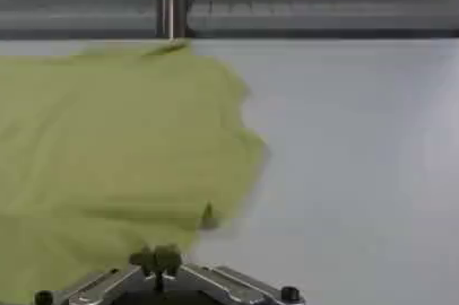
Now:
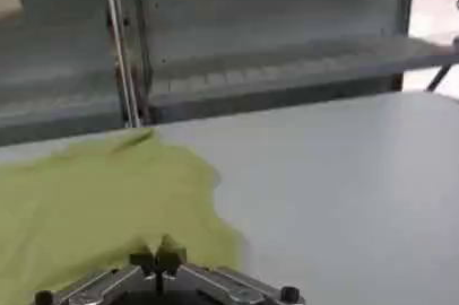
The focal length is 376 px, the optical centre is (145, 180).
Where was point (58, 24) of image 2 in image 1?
out of view
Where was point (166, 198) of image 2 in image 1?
[192, 104]
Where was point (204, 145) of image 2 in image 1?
[239, 63]
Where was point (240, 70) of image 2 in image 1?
[290, 3]
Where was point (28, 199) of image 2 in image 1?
[51, 89]
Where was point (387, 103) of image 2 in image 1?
[449, 48]
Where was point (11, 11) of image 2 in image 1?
out of view
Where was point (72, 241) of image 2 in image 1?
[91, 130]
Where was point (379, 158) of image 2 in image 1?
[427, 98]
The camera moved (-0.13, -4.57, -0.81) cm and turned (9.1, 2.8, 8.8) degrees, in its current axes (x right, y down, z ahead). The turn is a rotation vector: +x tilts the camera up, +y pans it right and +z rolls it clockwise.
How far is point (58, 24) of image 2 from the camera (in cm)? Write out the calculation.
Same point in image 1: out of view, so can't triangulate
Estimated depth ≈ 136.3 cm
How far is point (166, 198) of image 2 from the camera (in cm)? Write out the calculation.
Same point in image 1: (192, 104)
Lens distortion: small
Corrected for the turn = (192, 104) rotated by (-9.1, -2.8, -8.8) degrees = (165, 160)
Parallax in y = 160 - 198 = -38 px
Pixels from centre = 160 - 180 = -20 px
Depth = (focal length * move down - pixels from centre * move ahead) / parallax = (376 * (-4.57) - (-20) * (-0.81)) / (-38) = (-1718.32 - 16.2) / (-38) = -1734.52 / (-38) = 45.6 cm
